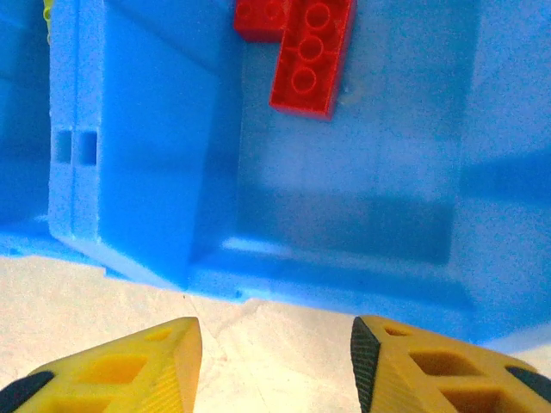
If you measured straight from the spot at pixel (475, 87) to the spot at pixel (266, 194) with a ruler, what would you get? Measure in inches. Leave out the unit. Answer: 4.9
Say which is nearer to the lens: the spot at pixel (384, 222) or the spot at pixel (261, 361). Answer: spot at pixel (384, 222)
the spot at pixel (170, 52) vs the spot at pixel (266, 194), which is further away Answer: spot at pixel (266, 194)
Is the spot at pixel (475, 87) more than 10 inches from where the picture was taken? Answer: no
